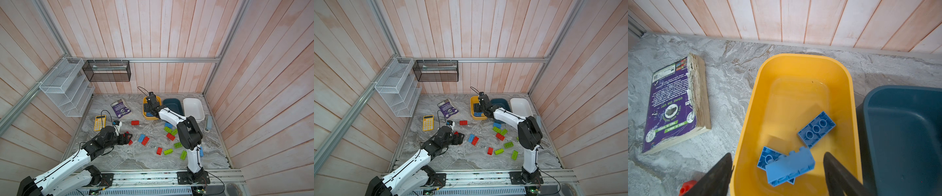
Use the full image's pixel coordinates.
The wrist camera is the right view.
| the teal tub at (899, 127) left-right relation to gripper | Right. |
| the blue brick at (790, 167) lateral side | Right. |
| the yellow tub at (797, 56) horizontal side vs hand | Right. |
